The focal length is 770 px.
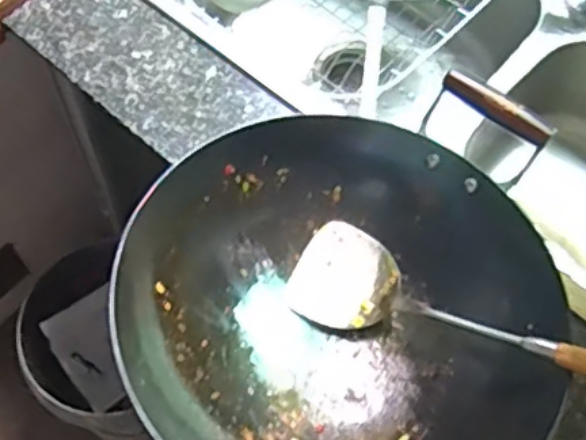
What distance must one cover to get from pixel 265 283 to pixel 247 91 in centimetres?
22.9

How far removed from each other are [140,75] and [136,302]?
1.051ft

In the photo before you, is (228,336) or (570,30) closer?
(228,336)

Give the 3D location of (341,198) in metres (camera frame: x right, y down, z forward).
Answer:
(0.045, -0.020, 0.734)

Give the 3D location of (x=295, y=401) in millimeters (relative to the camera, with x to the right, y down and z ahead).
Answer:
(1, 155, 669)

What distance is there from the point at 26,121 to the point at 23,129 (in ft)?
0.052

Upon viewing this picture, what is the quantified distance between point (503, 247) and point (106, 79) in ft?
1.486

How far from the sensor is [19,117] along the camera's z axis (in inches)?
42.32

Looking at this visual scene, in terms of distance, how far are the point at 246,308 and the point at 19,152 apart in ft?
1.978

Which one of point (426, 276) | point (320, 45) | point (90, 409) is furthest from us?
point (90, 409)

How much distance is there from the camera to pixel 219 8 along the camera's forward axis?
3.187 feet

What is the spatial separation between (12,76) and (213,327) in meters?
0.531

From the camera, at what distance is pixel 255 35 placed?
1.001 metres

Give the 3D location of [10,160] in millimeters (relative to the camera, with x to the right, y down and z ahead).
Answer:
(-431, -90, 1138)

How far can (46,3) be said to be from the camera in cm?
86.8

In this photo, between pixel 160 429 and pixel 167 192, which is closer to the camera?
pixel 160 429

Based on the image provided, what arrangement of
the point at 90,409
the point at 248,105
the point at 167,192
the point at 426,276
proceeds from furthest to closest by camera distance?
the point at 90,409 > the point at 248,105 > the point at 426,276 > the point at 167,192

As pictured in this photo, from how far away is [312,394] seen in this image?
675 mm

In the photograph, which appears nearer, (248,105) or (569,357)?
(569,357)

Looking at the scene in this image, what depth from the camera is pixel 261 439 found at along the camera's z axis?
0.629 meters

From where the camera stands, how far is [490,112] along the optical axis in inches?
26.85

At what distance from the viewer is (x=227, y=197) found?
698 mm

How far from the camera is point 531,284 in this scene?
66.0cm
